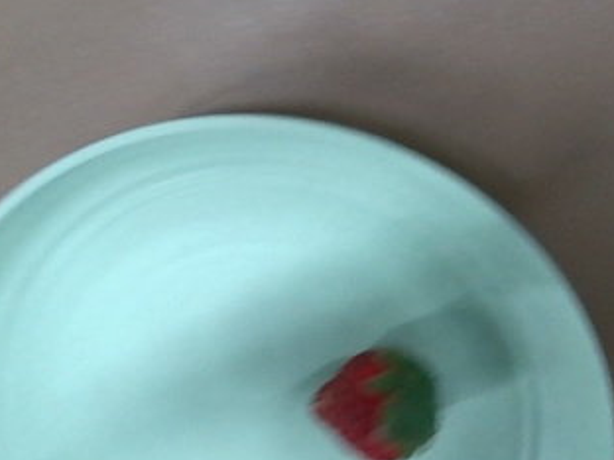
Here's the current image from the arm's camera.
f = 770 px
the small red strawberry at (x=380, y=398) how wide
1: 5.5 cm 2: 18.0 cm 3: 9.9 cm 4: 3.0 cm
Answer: 4
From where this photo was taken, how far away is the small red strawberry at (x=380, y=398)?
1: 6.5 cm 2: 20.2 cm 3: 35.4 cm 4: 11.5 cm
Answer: 2
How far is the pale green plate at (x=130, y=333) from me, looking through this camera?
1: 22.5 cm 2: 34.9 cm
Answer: 1
